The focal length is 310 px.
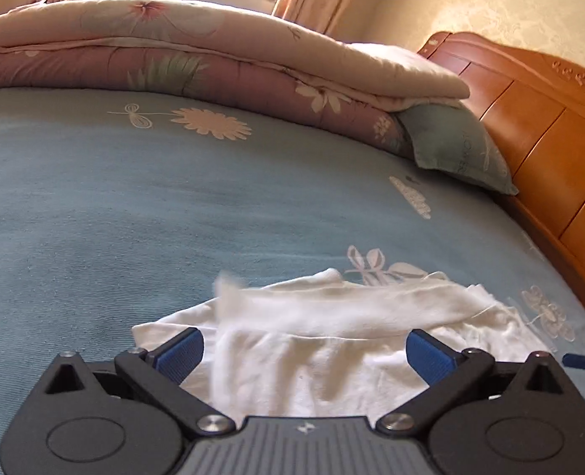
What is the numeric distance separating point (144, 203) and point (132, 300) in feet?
0.407

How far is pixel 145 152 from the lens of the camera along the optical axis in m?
0.369

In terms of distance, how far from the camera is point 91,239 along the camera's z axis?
0.229m

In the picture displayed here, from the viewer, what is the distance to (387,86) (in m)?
0.733

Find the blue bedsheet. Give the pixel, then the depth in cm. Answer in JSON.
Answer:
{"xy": [141, 209], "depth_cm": 28.3}

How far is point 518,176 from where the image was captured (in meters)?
0.827

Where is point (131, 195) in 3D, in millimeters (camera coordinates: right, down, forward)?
(-167, -46, 294)

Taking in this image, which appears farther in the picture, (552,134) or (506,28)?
(506,28)

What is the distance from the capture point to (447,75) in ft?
2.491

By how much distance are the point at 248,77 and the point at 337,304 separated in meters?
0.552

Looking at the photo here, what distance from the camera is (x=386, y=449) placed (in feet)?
0.159

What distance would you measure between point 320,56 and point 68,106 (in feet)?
1.783

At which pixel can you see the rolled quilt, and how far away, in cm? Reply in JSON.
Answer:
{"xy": [208, 62], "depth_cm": 57.6}

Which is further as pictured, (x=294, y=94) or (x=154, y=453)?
(x=294, y=94)

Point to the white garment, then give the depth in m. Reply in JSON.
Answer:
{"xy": [343, 331], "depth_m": 0.250}

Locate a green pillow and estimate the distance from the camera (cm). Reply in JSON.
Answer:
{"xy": [452, 146], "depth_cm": 71.1}

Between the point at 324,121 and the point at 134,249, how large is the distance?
0.587 metres

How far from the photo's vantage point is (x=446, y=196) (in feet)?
2.243

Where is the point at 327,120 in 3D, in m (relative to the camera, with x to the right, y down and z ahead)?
(0.082, -0.280, 0.711)

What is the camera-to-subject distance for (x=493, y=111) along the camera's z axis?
93.9 centimetres

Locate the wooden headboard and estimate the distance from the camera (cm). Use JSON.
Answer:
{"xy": [562, 150], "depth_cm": 69.1}

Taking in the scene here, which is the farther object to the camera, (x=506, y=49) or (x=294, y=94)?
(x=506, y=49)
